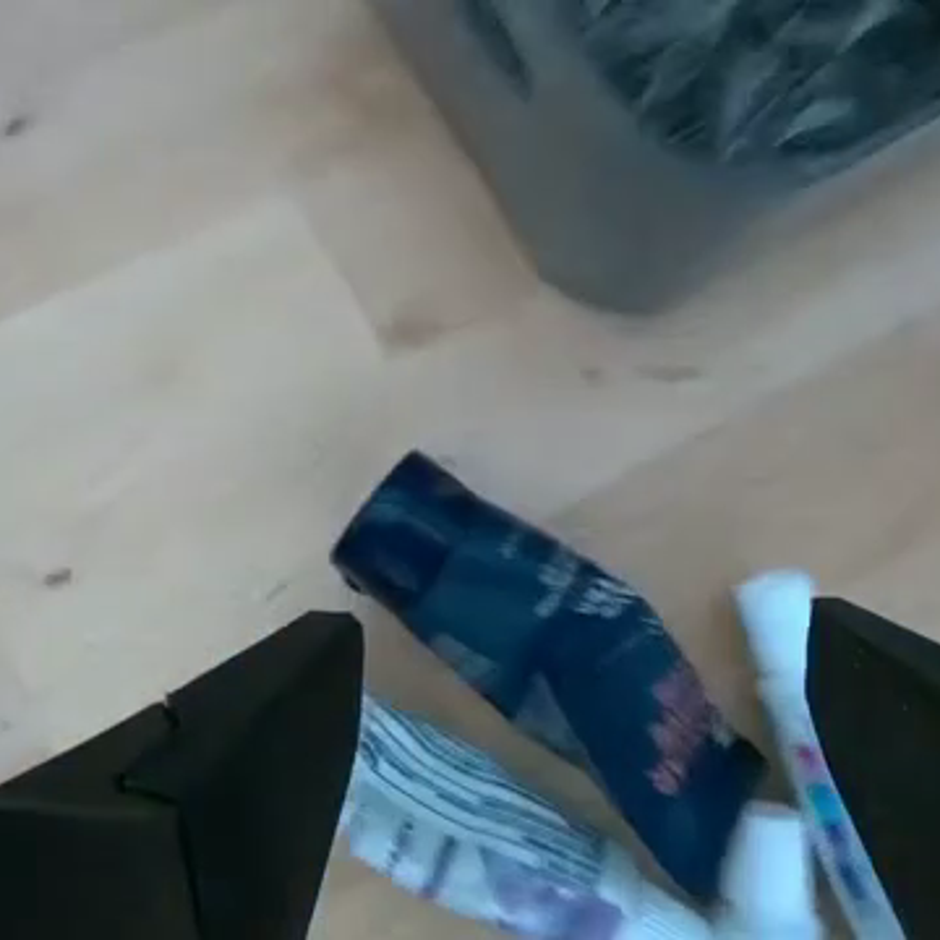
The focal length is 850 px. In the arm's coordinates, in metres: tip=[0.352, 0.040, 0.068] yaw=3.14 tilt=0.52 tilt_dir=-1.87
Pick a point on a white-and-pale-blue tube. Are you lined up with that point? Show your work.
White-and-pale-blue tube: at (442, 834)
Where the gripper would land: (505, 619)
Error right in the picture ≈ -0.012 m
Error up in the picture ≈ -0.042 m
Picture right, in the arm's axes = (cos(yaw), sin(yaw)) = (cos(3.14), sin(3.14)) = (-1.000, 0.002)
Picture up, in the arm's axes = (-sin(yaw), cos(yaw)) = (-0.002, -1.000)
Move = error right × picture right + error up × picture up = -0.012 × (-1.000, 0.002) + (-0.042) × (-0.002, -1.000) = (0.012, 0.042) m
Target = tip + move = (0.352, 0.040) + (0.012, 0.042) = (0.364, 0.082) m
Distance to move = √(0.012² + 0.042²) = 0.044 m
Lined up (within 0.02 m)? 0.044 ≥ 0.02, so no
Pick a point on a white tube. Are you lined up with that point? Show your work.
White tube: at (787, 745)
Where the gripper would land: (505, 619)
Error right in the picture ≈ 0.061 m
Error up in the picture ≈ -0.027 m
Picture right, in the arm's axes = (cos(yaw), sin(yaw)) = (cos(3.14), sin(3.14)) = (-1.000, 0.002)
Picture up, in the arm's axes = (-sin(yaw), cos(yaw)) = (-0.002, -1.000)
Move = error right × picture right + error up × picture up = 0.061 × (-1.000, 0.002) + (-0.027) × (-0.002, -1.000) = (-0.061, 0.027) m
Target = tip + move = (0.352, 0.040) + (-0.061, 0.027) = (0.291, 0.067) m
Distance to move = √((-0.061)² + 0.027²) = 0.067 m
Lined up (within 0.02 m)? 0.067 ≥ 0.02, so no
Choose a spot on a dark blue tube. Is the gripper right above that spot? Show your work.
Dark blue tube: at (536, 651)
Where the gripper would land: (505, 619)
Error right in the picture ≈ 0.006 m
Error up in the picture ≈ -0.006 m
Picture right, in the arm's axes = (cos(yaw), sin(yaw)) = (cos(3.14), sin(3.14)) = (-1.000, 0.002)
Picture up, in the arm's axes = (-sin(yaw), cos(yaw)) = (-0.002, -1.000)
Move = error right × picture right + error up × picture up = 0.006 × (-1.000, 0.002) + (-0.006) × (-0.002, -1.000) = (-0.006, 0.006) m
Target = tip + move = (0.352, 0.040) + (-0.006, 0.006) = (0.346, 0.046) m
Distance to move = √((-0.006)² + 0.006²) = 0.008 m
Lined up (within 0.02 m)? 0.008 < 0.02, so yes
